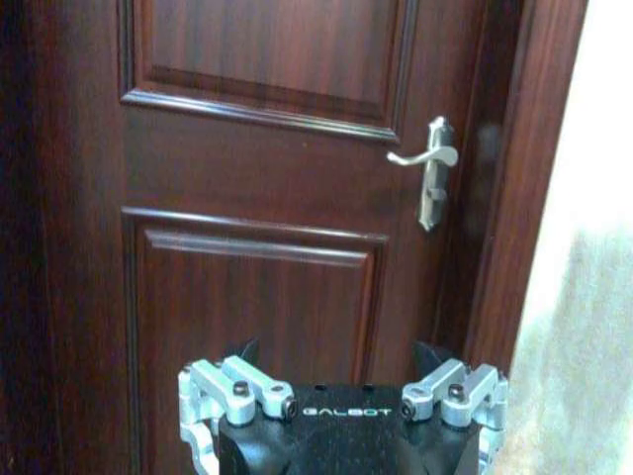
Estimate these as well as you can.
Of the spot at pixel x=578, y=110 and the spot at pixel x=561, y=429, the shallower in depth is the spot at pixel x=578, y=110.
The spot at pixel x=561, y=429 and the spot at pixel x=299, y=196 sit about 56 cm from each other.
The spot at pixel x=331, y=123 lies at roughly 53 cm from the camera.
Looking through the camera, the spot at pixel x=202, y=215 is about 53 cm away.
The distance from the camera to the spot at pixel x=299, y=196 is 54 cm.
